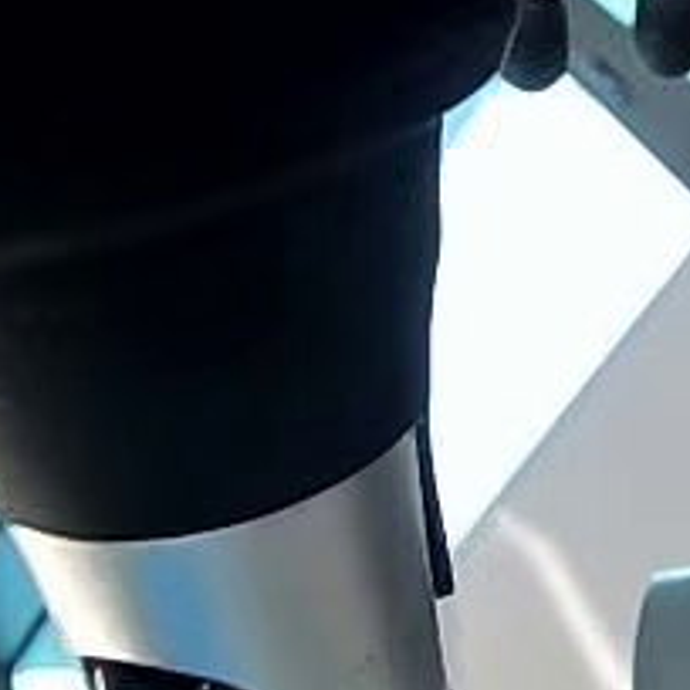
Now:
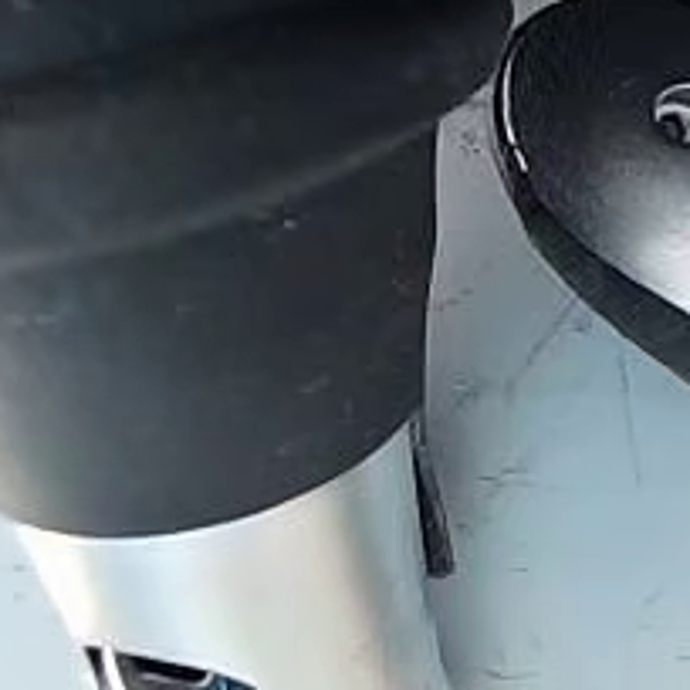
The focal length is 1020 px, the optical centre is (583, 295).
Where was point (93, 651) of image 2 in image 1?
on the gripper
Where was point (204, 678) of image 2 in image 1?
on the gripper
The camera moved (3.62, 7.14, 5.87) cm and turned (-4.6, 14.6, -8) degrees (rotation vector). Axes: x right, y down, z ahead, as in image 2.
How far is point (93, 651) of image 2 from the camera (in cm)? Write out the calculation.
Same point in image 1: it moves with the camera, so can't triangulate
Depth by eye ≈ 7.2 cm
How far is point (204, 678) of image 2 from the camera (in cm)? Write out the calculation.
Same point in image 1: it moves with the camera, so can't triangulate
Depth by eye ≈ 7.2 cm
